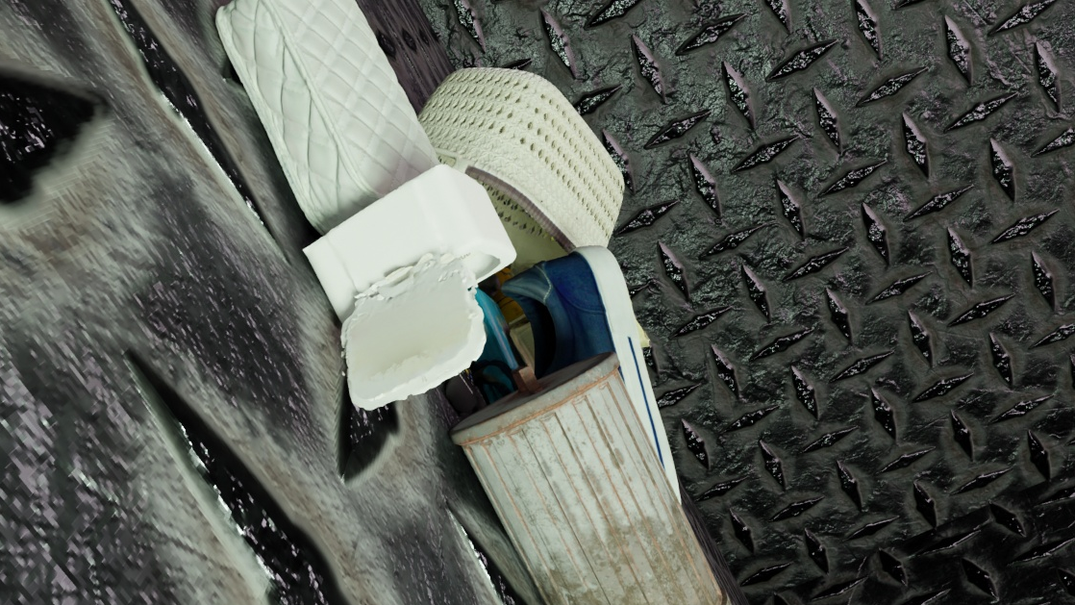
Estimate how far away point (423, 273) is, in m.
0.467
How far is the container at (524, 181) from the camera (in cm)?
86.7
